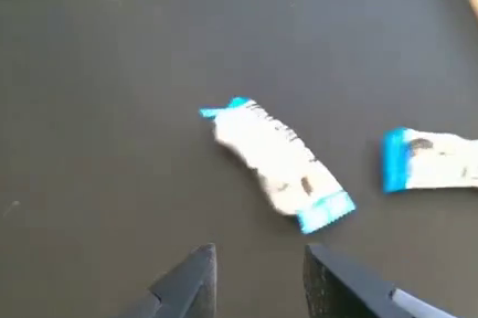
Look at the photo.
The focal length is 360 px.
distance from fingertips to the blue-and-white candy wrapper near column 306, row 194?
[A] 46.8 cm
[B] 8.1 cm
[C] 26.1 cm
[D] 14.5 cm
B
